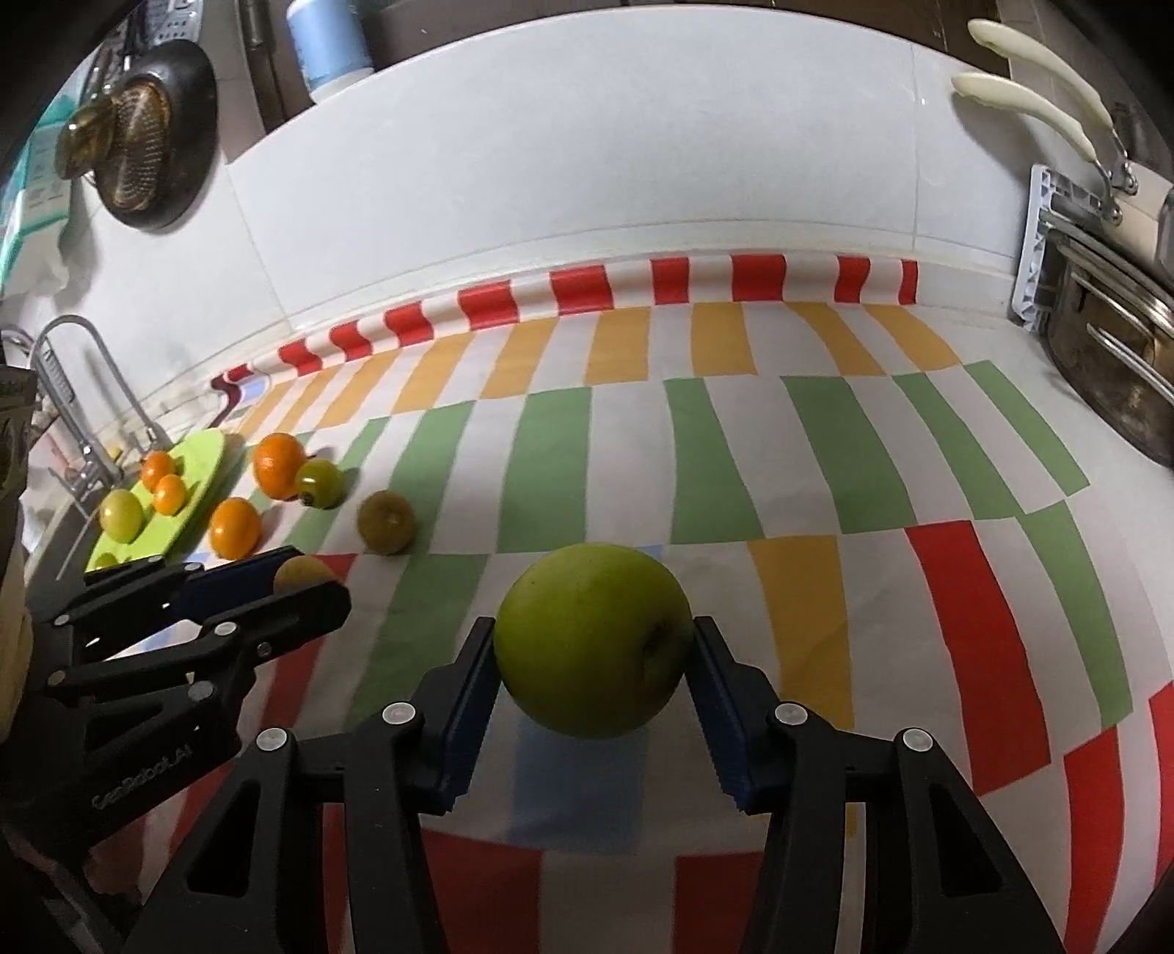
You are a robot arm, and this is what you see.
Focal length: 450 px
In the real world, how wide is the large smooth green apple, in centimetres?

roughly 4.5 cm

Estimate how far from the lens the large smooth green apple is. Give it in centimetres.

Close to 8.8 cm.

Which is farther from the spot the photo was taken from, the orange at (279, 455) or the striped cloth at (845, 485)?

Farther: the orange

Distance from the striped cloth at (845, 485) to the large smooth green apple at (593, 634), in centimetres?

Straight line: 14.4 cm.

